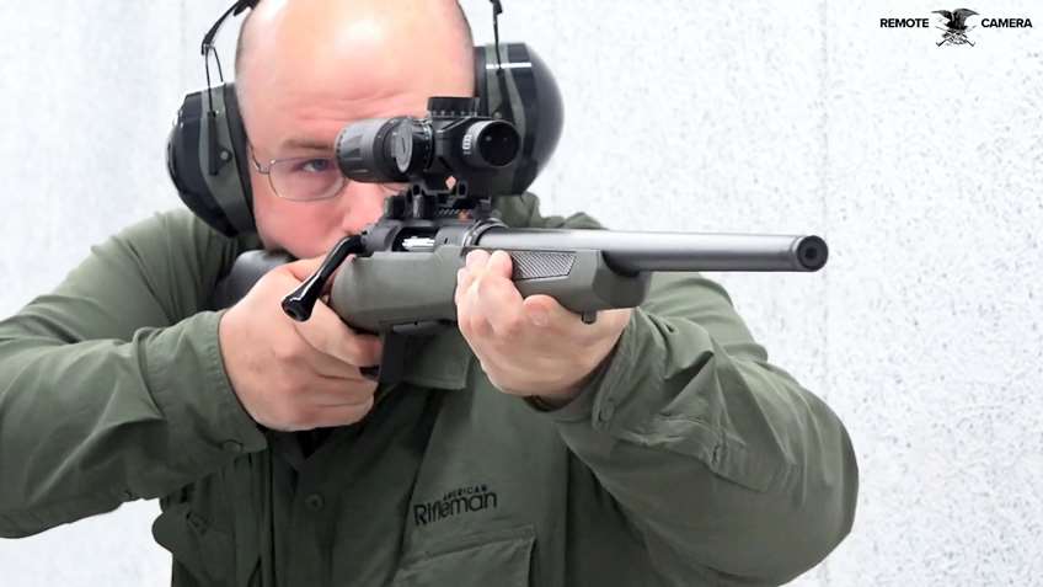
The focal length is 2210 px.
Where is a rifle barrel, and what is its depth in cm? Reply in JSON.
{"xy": [673, 250], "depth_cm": 109.8}
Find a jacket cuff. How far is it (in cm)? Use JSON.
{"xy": [199, 391], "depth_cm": 143.1}
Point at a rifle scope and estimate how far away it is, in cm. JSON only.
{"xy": [427, 144], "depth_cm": 131.9}
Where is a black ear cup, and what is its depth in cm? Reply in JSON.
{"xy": [212, 160], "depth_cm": 158.6}
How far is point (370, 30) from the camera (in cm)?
146.6
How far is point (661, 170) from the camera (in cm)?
193.8
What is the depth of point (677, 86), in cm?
191.6
